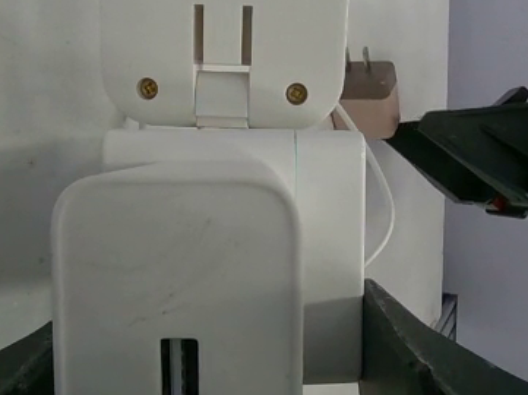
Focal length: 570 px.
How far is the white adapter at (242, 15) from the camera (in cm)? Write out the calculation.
Physical size: about 6.1 cm
Edge pixels: (100, 15), (347, 15)
Size in the image = 347 - 100 = 247 px
Depth = focal length * physical size / size in the image = 570 * 6.1 / 247 = 14.1 cm
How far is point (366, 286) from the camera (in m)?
0.14
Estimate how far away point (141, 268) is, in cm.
8.3
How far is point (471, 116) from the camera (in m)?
0.34
